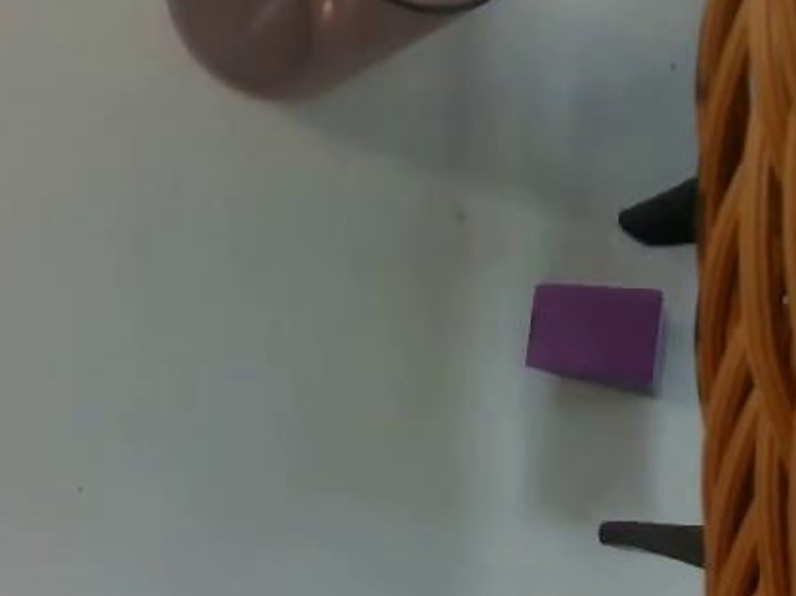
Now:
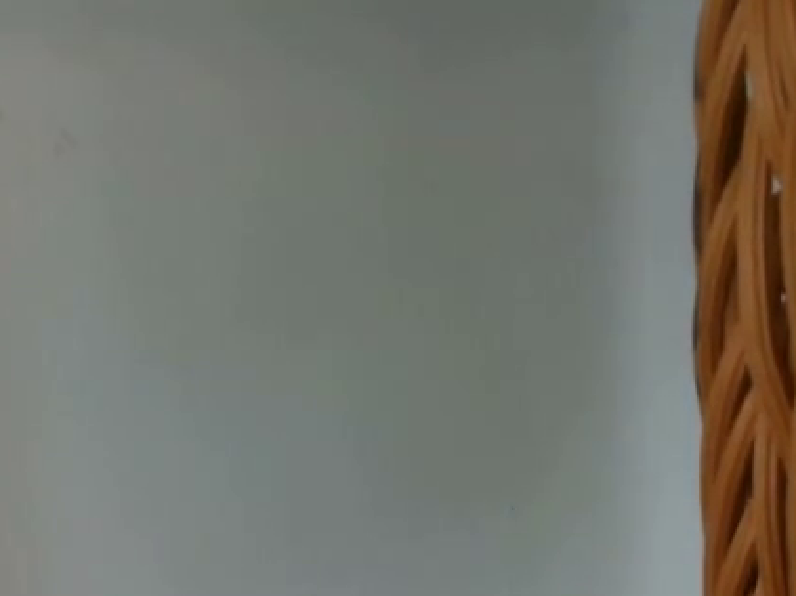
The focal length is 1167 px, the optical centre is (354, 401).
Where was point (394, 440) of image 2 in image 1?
[637, 500]
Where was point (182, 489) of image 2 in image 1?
[509, 492]
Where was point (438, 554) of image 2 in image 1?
[654, 589]
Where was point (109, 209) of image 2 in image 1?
[499, 307]
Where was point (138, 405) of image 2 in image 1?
[494, 431]
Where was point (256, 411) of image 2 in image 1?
[559, 455]
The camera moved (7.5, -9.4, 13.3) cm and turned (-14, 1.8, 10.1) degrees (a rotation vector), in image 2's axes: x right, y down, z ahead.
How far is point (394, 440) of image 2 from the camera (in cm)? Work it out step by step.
Match in image 1: (637, 500)
Lens distortion: small
Without the rotation = (637, 500) rotated by (14, -1.8, -10.1) degrees = (590, 166)
Shift in y = 166 - 440 = -274 px
Pixels from centre = 166 - 401 = -235 px
Depth = (focal length * move down - pixels from centre * move ahead) / shift = (1167 * (-9.4) - (-235) * 13.3) / (-274) = (-10969.8 - (-3125.5)) / (-274) = -7844.3 / (-274) = 28.6 cm
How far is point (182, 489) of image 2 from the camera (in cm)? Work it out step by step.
Match in image 1: (509, 492)
Lens distortion: small
Without the rotation = (509, 492) rotated by (14, -1.8, -10.1) degrees = (462, 181)
Shift in y = 181 - 489 = -308 px
Pixels from centre = 181 - 401 = -220 px
Depth = (focal length * move down - pixels from centre * move ahead) / shift = (1167 * (-9.4) - (-220) * 13.3) / (-308) = (-10969.8 - (-2926)) / (-308) = -8043.8 / (-308) = 26.1 cm
